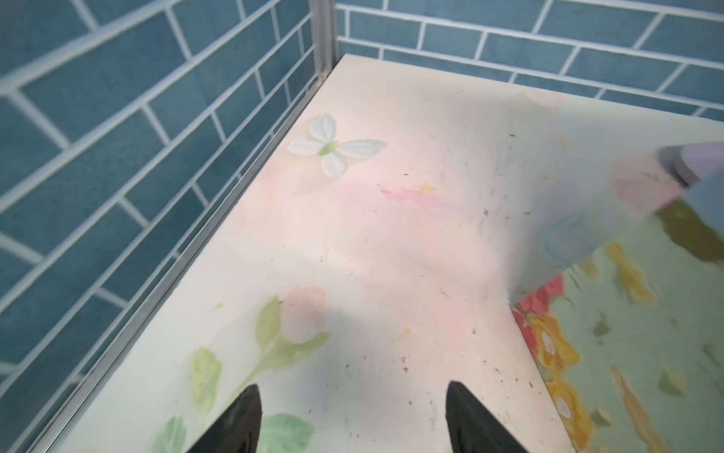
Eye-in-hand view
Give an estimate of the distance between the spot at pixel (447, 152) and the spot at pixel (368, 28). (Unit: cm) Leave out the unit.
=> 27.6
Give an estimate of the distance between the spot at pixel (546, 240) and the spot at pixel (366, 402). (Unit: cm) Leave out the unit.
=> 21.6
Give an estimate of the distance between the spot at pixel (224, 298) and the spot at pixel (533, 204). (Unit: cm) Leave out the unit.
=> 31.0
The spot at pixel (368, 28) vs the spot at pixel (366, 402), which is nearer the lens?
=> spot at pixel (366, 402)
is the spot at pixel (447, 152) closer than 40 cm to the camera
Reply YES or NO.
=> YES.
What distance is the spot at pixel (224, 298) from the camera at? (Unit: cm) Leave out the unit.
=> 20.9
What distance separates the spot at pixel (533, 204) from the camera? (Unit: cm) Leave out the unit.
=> 26.5
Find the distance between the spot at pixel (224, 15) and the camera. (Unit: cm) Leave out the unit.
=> 26.3
